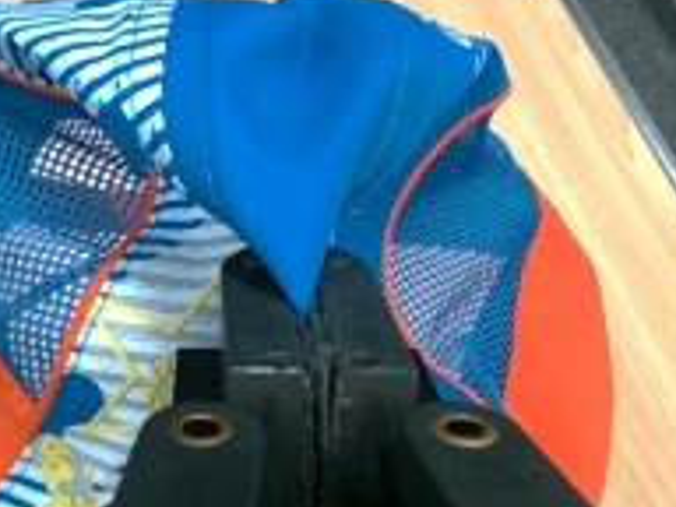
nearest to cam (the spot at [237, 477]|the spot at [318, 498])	the spot at [237, 477]
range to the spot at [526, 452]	0.071 meters
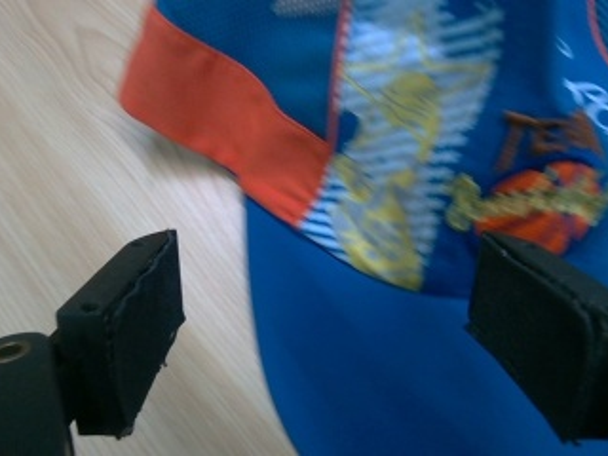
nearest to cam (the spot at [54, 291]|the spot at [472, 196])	the spot at [472, 196]
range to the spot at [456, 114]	0.102 meters
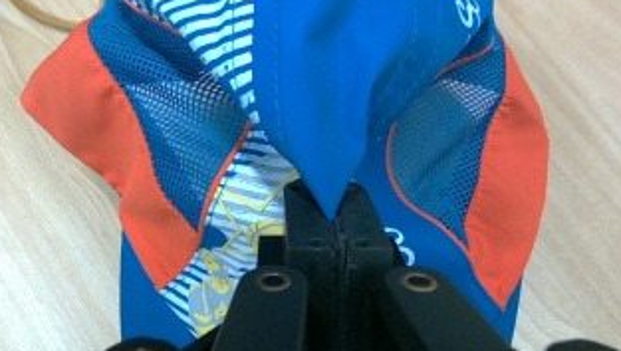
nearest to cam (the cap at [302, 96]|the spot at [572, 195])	the cap at [302, 96]
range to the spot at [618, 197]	0.223 meters
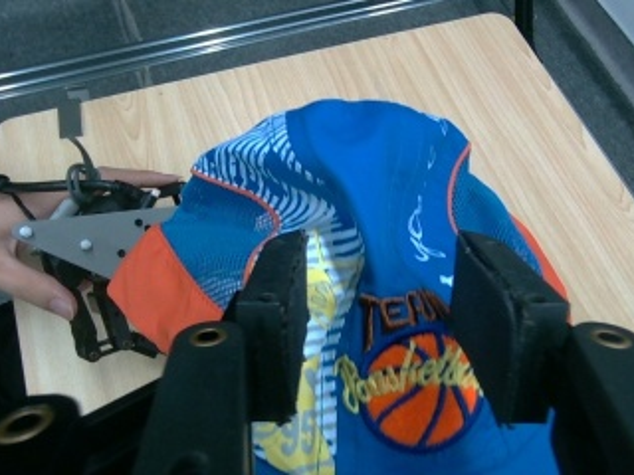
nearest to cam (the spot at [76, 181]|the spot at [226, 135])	the spot at [76, 181]
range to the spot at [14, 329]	0.434 meters
